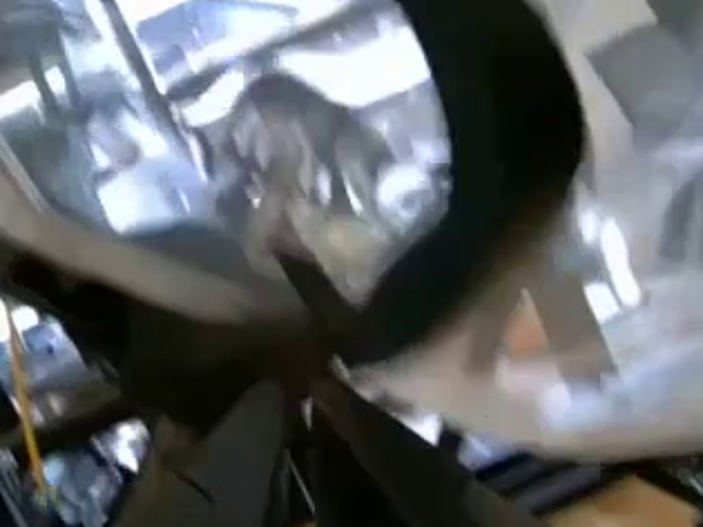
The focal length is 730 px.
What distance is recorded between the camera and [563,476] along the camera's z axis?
741 millimetres

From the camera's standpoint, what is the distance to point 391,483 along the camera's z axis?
0.071 m

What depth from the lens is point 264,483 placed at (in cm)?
6.9

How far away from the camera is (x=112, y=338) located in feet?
0.807

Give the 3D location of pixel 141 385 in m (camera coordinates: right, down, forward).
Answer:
(-0.066, 0.038, 0.219)

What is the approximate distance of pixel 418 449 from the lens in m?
0.080

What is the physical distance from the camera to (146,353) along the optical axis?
0.720 ft

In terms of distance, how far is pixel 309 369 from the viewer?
18.5 centimetres

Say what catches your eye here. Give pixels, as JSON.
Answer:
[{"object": "dark curved band", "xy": [498, 126]}]

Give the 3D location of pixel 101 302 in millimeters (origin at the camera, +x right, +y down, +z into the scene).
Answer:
(-87, 14, 242)

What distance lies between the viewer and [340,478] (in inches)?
3.19
